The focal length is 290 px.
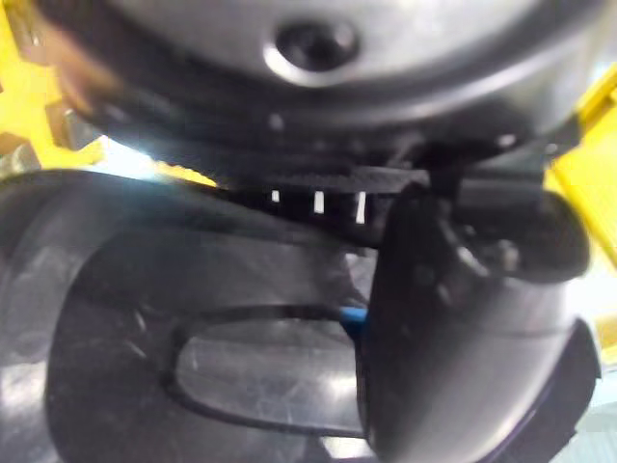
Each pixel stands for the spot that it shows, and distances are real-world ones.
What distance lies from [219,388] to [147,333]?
24 mm

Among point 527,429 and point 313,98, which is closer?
point 313,98

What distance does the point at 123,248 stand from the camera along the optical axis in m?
0.077

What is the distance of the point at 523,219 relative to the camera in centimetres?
5.0

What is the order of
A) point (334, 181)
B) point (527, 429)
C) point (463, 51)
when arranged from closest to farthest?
point (463, 51) → point (334, 181) → point (527, 429)

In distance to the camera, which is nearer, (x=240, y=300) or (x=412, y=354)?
(x=412, y=354)

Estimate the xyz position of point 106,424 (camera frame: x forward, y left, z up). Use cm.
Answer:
(7.6, 5.7, -4.8)

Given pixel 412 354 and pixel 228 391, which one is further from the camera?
pixel 228 391

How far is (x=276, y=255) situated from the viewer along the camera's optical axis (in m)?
0.080

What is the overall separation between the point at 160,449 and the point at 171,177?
0.248 ft

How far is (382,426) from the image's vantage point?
0.063 m

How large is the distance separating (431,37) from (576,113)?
32 millimetres

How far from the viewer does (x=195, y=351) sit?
0.076 metres

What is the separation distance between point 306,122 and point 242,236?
4.2 cm

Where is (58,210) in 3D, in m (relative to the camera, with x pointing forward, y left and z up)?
(0.072, 0.067, 0.009)

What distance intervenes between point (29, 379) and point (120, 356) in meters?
0.022

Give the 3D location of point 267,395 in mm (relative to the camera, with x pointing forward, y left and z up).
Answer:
(78, 15, -41)

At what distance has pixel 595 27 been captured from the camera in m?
0.037

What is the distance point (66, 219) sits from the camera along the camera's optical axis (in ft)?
0.240

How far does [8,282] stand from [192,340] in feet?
0.148

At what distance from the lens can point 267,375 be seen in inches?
3.07

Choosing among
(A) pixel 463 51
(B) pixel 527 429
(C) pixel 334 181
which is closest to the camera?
(A) pixel 463 51

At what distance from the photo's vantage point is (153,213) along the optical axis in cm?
7.9
